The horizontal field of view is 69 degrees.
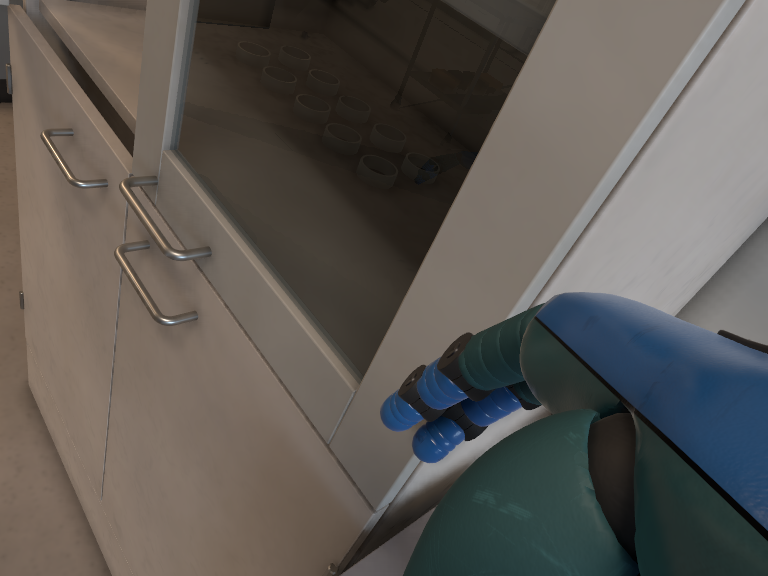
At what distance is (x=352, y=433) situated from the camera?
421mm

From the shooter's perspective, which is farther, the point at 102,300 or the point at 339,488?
the point at 102,300

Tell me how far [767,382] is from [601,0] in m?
0.213

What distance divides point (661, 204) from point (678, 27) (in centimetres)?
13.6

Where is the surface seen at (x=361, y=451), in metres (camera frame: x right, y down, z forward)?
(-0.017, 0.123, 0.417)

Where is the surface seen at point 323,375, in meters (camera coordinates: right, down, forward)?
(-0.047, 0.068, 0.433)

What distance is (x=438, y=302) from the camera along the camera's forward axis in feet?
1.081

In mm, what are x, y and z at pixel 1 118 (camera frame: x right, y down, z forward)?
(-1488, -660, 2154)

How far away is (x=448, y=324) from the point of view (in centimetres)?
32.7

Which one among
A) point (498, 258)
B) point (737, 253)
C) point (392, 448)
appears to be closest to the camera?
point (498, 258)

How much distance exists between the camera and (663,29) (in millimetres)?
215

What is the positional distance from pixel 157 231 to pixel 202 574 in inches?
19.07

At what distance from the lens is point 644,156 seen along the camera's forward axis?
251 mm

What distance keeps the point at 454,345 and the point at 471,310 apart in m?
0.139

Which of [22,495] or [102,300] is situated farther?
[22,495]

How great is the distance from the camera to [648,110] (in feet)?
0.738

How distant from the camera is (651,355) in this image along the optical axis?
0.282 ft

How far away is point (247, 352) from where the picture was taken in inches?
20.28

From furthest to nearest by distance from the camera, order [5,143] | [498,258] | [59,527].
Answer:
[5,143] > [59,527] > [498,258]

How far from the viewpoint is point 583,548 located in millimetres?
74

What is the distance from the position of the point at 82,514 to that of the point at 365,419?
1.109 metres

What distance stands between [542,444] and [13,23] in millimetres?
1042
